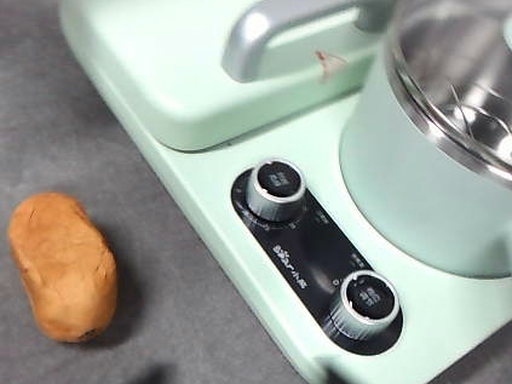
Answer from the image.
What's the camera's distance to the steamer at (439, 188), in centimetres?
28.4 centimetres
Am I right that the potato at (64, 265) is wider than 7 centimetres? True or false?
False
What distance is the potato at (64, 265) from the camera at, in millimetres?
301 millimetres
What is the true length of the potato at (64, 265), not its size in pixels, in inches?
3.6 inches
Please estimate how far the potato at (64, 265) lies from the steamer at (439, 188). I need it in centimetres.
20.5 centimetres
